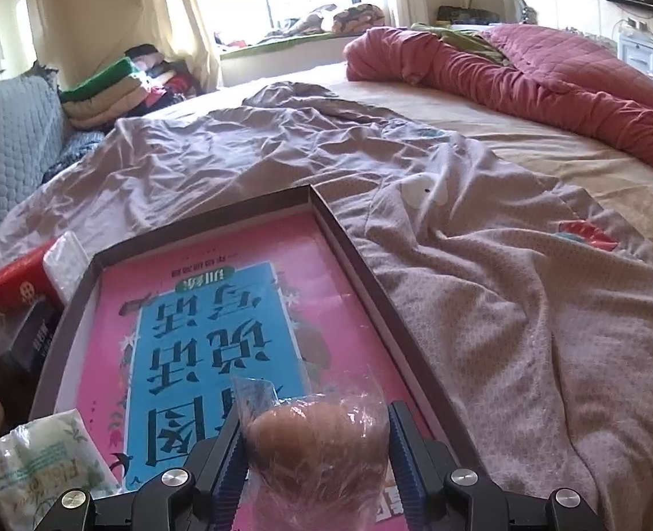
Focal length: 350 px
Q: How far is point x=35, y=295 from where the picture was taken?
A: Approximately 8.6in
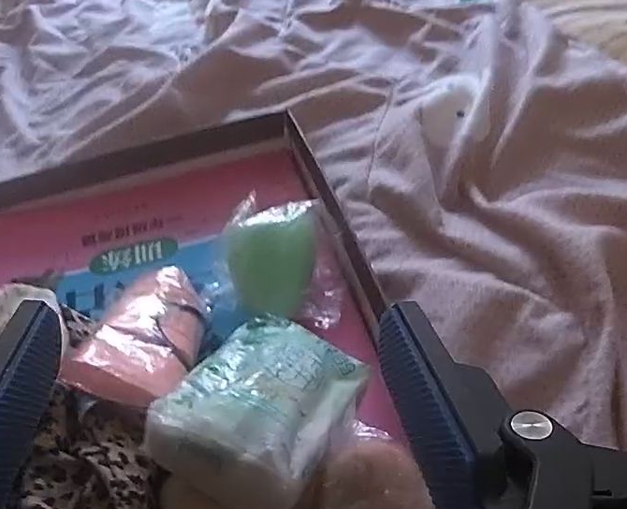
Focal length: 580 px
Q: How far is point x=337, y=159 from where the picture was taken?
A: Approximately 13.7in
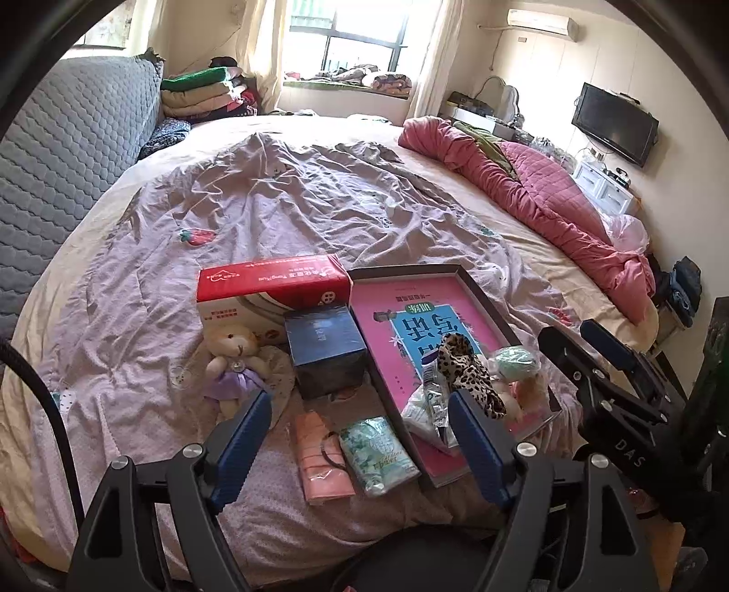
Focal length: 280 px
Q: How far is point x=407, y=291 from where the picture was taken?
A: Approximately 16.8in
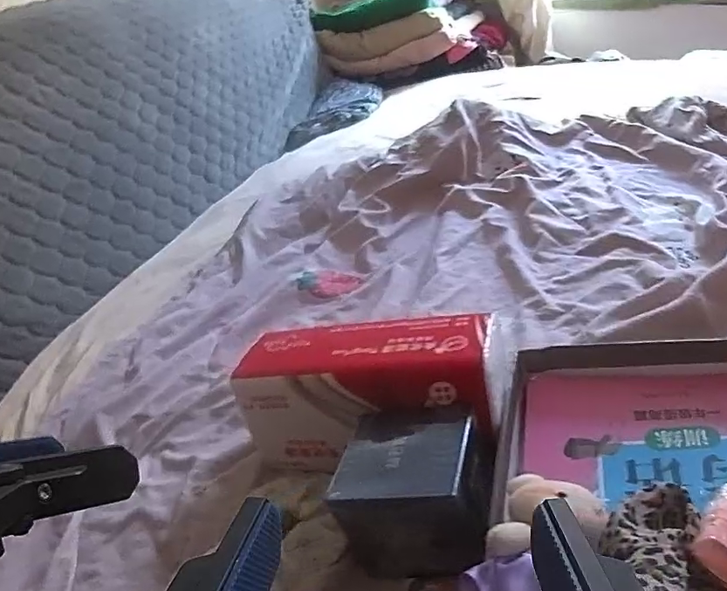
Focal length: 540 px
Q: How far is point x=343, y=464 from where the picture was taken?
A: Approximately 11.4in
